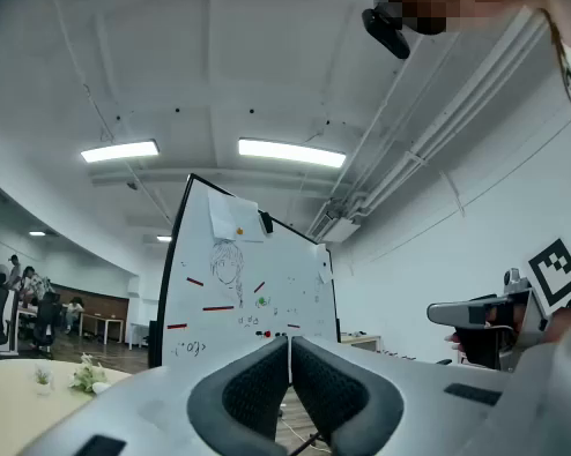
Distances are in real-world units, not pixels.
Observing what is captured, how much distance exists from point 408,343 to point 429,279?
1.031 m

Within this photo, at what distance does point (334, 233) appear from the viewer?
3813mm

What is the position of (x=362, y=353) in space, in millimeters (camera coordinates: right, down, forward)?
(40, 63, 71)

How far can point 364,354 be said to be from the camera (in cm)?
7.0

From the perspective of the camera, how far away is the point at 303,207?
3889mm

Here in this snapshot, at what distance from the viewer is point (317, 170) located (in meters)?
3.032

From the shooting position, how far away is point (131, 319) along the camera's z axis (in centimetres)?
337.4

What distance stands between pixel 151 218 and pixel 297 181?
3.812 metres

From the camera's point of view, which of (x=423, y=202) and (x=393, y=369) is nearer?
(x=393, y=369)

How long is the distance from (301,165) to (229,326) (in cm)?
288.3

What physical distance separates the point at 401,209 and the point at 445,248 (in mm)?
1092

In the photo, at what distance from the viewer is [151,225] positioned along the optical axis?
421.4 cm

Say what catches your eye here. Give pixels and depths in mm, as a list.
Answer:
- board (247, 292): 691 mm

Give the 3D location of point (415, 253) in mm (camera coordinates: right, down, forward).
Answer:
(2065, 351, 2379)

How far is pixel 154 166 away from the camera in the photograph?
9.294ft

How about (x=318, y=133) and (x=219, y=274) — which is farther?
(x=318, y=133)

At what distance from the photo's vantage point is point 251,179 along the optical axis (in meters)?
3.235

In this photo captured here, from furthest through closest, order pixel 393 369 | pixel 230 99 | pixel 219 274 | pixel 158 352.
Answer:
pixel 230 99
pixel 219 274
pixel 158 352
pixel 393 369
